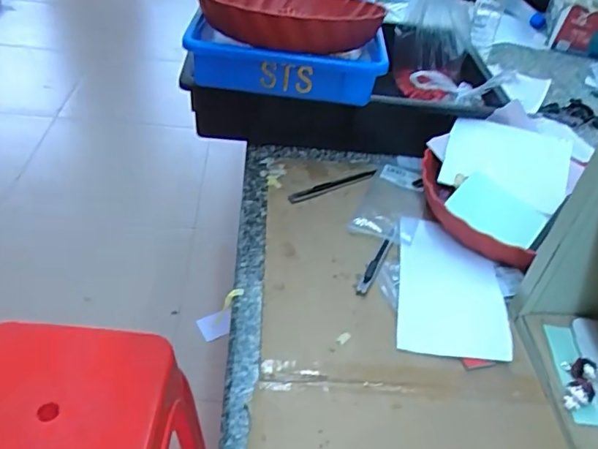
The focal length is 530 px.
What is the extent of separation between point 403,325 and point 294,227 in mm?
178

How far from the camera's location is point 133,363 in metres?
0.737

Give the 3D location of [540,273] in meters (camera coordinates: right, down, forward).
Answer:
(0.228, 0.046, 0.501)

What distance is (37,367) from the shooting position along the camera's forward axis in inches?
28.72

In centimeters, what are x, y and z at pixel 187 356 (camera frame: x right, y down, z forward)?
(-28.5, 33.8, 135.7)

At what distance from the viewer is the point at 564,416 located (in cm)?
43.8

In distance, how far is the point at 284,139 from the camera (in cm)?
74.0

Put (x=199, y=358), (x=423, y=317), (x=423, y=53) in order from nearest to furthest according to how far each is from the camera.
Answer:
1. (x=423, y=317)
2. (x=423, y=53)
3. (x=199, y=358)

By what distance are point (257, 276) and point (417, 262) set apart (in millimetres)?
173

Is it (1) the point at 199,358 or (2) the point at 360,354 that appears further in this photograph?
(1) the point at 199,358

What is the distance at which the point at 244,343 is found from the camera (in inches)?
19.14

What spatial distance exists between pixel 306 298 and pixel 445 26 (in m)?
0.594

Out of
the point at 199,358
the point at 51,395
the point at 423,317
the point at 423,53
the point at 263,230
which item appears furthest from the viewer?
the point at 199,358

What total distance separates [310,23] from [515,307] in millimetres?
381

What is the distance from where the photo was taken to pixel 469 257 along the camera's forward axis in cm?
59.7

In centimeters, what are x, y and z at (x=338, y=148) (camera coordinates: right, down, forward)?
(5.7, -10.9, 75.4)

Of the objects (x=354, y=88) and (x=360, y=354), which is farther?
(x=354, y=88)

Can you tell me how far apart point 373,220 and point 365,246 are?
49 millimetres

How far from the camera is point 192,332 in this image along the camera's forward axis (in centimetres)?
139.0

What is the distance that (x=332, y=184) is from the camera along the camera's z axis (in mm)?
678

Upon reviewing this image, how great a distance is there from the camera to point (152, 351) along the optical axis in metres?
0.750

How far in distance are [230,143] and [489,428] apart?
1842 mm

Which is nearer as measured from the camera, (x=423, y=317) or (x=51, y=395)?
(x=423, y=317)
